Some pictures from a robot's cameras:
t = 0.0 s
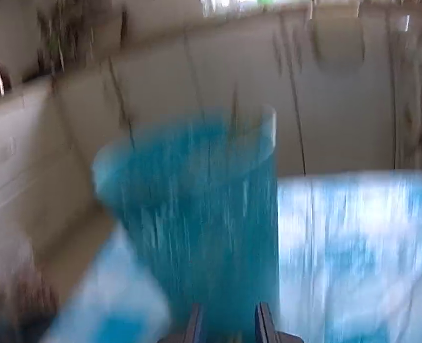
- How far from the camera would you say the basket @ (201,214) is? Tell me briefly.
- 0.20 m from the camera.
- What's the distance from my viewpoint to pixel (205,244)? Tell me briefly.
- Depth: 0.21 m.
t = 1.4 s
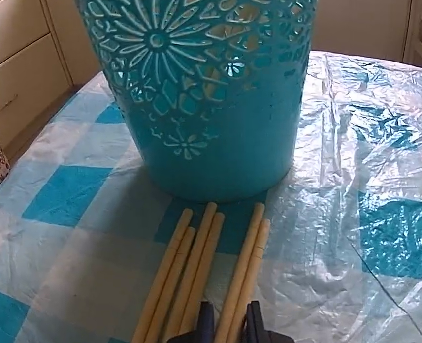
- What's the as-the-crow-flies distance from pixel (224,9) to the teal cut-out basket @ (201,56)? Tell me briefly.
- Roughly 0.02 m.
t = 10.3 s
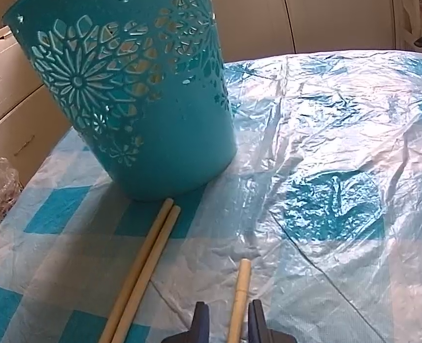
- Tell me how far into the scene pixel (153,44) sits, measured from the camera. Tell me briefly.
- It's 0.15 m away.
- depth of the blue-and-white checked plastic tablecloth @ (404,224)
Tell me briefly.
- The depth is 0.14 m.
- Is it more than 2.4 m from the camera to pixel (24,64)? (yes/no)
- No.
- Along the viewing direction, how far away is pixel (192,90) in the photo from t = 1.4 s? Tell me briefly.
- Looks like 0.13 m.
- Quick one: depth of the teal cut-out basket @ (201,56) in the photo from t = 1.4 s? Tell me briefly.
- 0.12 m.
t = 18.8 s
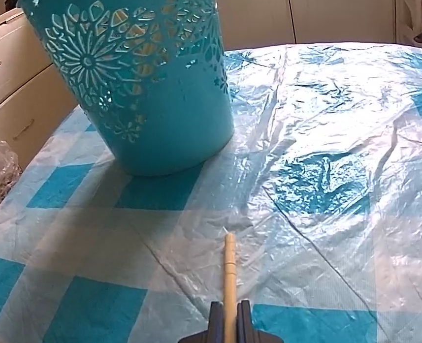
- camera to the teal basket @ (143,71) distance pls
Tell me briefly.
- It's roughly 0.18 m from the lens.
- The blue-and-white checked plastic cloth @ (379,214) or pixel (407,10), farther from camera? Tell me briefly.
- The farther one is pixel (407,10).
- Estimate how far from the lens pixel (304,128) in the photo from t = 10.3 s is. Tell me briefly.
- Close to 0.24 m.
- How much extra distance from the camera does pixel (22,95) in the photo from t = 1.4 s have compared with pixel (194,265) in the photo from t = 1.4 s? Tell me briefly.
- Close to 0.99 m.
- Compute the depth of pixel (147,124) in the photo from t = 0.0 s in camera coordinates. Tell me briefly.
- 1.35 m.
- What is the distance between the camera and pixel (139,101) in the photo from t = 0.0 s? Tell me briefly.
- Estimated at 1.31 m.
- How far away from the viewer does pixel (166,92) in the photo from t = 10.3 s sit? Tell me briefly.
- 0.17 m or so.
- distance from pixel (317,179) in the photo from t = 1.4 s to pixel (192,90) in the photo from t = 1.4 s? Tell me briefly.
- Straight line: 0.10 m.
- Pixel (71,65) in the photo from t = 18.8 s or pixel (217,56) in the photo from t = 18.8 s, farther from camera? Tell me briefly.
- It's pixel (217,56) in the photo from t = 18.8 s.
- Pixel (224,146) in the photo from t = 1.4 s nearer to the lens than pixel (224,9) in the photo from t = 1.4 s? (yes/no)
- No.
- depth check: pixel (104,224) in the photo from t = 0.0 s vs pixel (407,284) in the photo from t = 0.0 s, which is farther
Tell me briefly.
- I think pixel (104,224) in the photo from t = 0.0 s.
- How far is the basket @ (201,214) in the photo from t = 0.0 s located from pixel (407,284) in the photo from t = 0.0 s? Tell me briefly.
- Roughly 0.22 m.
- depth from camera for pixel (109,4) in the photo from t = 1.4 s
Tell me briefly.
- Close to 0.11 m.
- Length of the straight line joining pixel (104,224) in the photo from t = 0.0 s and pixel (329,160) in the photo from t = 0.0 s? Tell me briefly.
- Estimated: 1.11 m.
